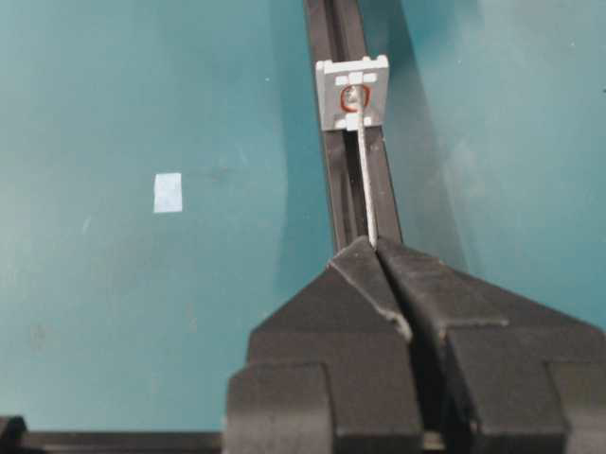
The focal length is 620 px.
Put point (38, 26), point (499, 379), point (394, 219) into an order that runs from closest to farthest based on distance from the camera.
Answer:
1. point (499, 379)
2. point (394, 219)
3. point (38, 26)

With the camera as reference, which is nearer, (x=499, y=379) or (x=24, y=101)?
(x=499, y=379)

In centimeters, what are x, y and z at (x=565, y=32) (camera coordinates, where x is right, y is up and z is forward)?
(11.8, 9.0, 27.2)

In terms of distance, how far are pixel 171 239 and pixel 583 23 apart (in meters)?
0.204

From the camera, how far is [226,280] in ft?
0.716

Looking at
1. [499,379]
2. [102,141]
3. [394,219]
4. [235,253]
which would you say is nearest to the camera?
[499,379]

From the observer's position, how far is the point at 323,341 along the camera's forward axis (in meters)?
0.083

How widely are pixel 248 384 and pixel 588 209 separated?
193 millimetres

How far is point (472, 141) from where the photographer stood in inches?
9.63

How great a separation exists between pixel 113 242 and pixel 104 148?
45mm

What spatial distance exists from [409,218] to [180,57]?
0.127 meters

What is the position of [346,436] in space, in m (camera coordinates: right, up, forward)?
(0.005, -0.022, 0.069)

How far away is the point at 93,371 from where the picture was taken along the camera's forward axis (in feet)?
0.669

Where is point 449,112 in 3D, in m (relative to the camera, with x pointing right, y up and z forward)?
(0.062, 0.051, 0.253)

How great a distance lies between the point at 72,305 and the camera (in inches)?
8.50

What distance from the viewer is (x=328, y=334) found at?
0.085m

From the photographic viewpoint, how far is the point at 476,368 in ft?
0.258

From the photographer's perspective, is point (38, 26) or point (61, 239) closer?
point (61, 239)

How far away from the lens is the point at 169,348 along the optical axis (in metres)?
0.207

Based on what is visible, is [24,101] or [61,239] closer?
[61,239]

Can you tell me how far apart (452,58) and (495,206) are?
0.077m

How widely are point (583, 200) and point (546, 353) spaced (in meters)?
0.168

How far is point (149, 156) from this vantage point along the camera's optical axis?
9.72 inches
